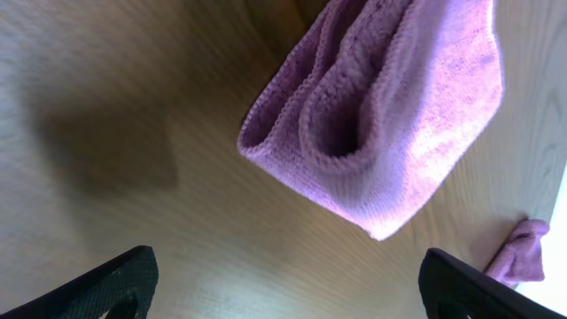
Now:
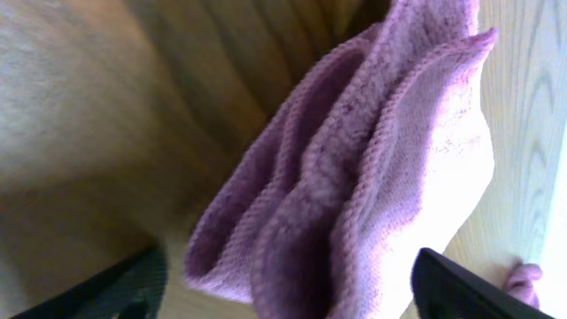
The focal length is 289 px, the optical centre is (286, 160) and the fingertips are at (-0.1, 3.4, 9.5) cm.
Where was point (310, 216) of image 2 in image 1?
[343, 91]
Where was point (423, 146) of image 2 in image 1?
[437, 61]
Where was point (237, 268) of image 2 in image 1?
[283, 142]
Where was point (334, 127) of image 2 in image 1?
[365, 21]
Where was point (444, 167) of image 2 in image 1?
[455, 83]
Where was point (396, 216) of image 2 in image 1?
[407, 121]
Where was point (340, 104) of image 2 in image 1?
[371, 3]
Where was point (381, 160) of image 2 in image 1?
[402, 55]
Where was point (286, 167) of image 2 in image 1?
[322, 62]
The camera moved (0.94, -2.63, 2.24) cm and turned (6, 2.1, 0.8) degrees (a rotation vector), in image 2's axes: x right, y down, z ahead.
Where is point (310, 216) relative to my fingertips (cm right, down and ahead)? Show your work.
Match in image 1: (343, 91)
Lens distortion: small
Without the rotation = (343, 91) rotated by (-6, -2.1, -0.8) degrees = (330, 122)
Parallax in y = 122 − 216 = -94 px
Pixels from centre = 122 − 160 = -38 px
Depth = (focal length × move down − pixels from centre × move ahead) ÷ parallax = (289 × (-2.63) − (-38) × 2.24) ÷ (-94) = (-760.07 − (-85.12)) ÷ (-94) = -674.95 ÷ (-94) = 7.2 cm
Right of the camera = (x − centre x) × depth ÷ focal length = (310 − 286) × 7.2 ÷ 289 = 0.6 cm
Down from the camera = (y − centre y) × depth ÷ focal length = (216 − 160) × 7.2 ÷ 289 = 1.4 cm
Offset = (right, down, depth) − fingertips = (0.6, 1.4, 7.2) − (-0.1, 3.4, 9.5) = (0.7, -2.0, -2.3) cm
Between the fingers? no
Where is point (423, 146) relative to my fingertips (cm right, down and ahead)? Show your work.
Match in image 1: (437, 61)
Lens distortion: small
Without the rotation = (437, 61) rotated by (-6, -2.1, -0.8) degrees = (418, 93)
Parallax in y = 93 − 146 = -53 px
Pixels from centre = 93 − 160 = -67 px
Depth = (focal length × move down − pixels from centre × move ahead) ÷ parallax = (289 × (-2.63) − (-67) × 2.24) ÷ (-53) = (-760.07 − (-150.08)) ÷ (-53) = -609.99 ÷ (-53) = 11.5 cm
Right of the camera = (x − centre x) × depth ÷ focal length = (423 − 286) × 11.5 ÷ 289 = 5.5 cm
Down from the camera = (y − centre y) × depth ÷ focal length = (146 − 160) × 11.5 ÷ 289 = -0.6 cm
Offset = (right, down, depth) − fingertips = (5.5, -0.6, 11.5) − (-0.1, 3.4, 9.5) = (5.6, -4.0, 2.0) cm
Between the fingers? no
